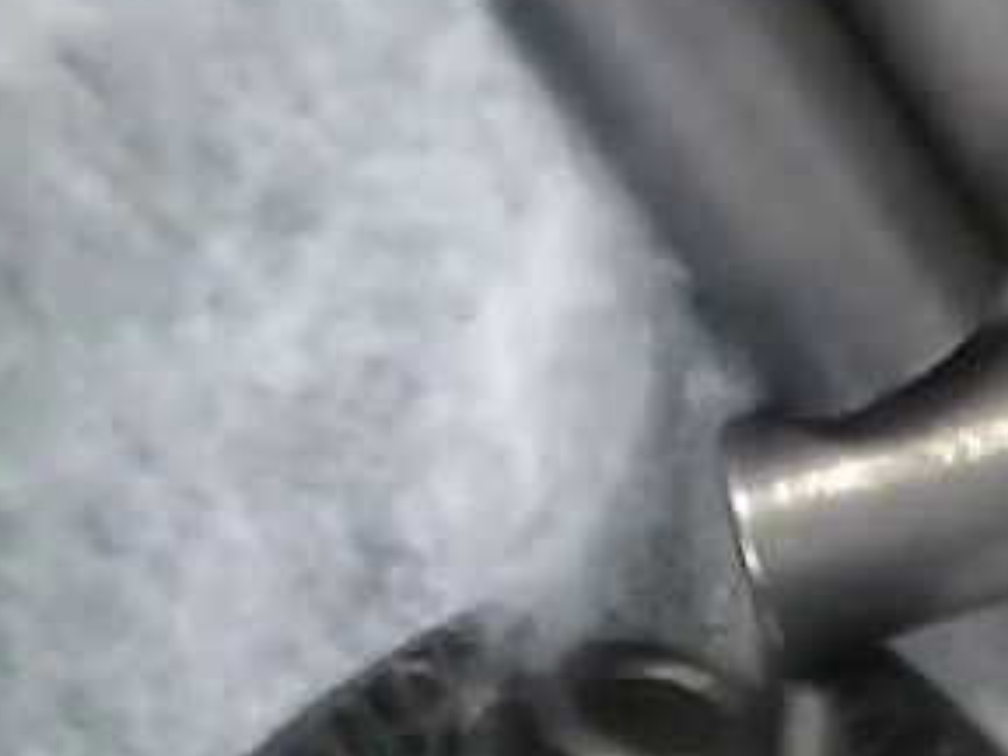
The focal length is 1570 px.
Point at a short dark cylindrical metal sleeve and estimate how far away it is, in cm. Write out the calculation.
Position in the image: (666, 15)
Edge pixels: (649, 215), (866, 61)
Size in the image = √((866 - 649)² + (215 - 61)²) = 266 px
Physical size ≈ 1.7 cm
Depth = focal length · physical size / size in the image = 1570 · 1.7 / 266 = 10.0 cm
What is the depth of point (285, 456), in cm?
12.0
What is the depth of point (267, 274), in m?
0.116
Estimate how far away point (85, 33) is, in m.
0.111
